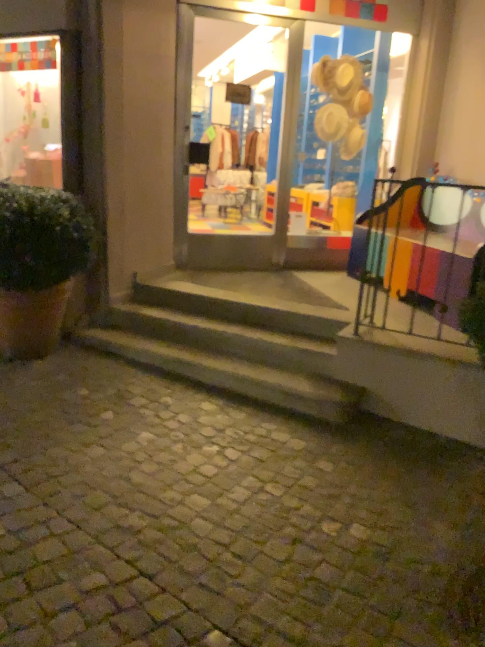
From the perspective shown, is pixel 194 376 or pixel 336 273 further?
pixel 336 273

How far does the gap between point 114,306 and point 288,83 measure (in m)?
2.44

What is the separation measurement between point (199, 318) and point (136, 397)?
2.89ft

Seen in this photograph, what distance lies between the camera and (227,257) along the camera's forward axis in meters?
4.88

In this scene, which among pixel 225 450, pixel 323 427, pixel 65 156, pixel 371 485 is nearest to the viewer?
pixel 371 485

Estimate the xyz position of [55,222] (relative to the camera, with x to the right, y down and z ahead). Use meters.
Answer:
(-1.05, -0.53, 3.06)

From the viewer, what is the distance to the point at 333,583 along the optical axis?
1.81 meters

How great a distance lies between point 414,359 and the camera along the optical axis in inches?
113

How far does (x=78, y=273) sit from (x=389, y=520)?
7.87 feet

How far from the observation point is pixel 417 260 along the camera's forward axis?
3.72 metres

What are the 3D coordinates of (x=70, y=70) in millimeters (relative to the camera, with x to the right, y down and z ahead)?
(-1095, -1574, 3469)

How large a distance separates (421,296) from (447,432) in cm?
88

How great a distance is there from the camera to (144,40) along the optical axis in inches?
144

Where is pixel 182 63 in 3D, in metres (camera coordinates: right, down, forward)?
(-0.47, -1.99, 4.26)

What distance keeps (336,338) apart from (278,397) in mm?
495

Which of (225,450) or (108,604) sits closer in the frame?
(108,604)

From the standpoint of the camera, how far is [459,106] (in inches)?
174

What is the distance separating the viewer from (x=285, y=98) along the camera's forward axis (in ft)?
15.1

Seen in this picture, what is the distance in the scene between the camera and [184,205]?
4656 mm

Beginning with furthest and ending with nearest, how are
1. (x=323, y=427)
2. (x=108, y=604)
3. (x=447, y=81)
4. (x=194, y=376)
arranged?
1. (x=447, y=81)
2. (x=194, y=376)
3. (x=323, y=427)
4. (x=108, y=604)

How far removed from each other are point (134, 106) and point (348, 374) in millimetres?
2321

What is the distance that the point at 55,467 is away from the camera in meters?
2.30
